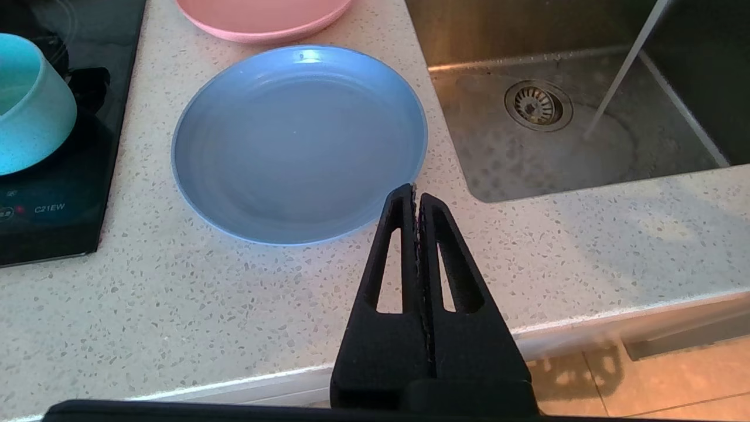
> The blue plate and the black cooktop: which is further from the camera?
The more distant is the black cooktop.
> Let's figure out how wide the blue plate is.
Somewhere near 8 inches.
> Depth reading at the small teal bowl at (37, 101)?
About 11 inches from the camera.
